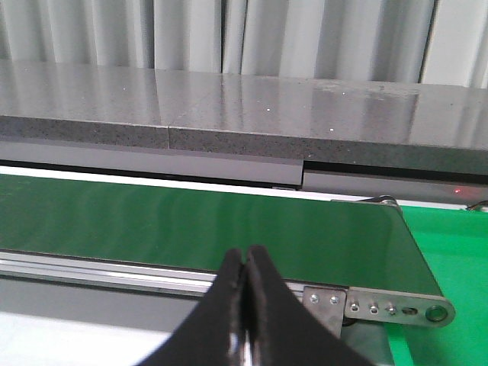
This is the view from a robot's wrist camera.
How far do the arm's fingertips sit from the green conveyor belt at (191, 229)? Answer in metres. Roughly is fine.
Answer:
About 0.26 m straight-line.
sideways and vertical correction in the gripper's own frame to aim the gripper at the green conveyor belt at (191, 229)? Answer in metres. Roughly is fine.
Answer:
You'd move 0.06 m to the left and 0.11 m down.
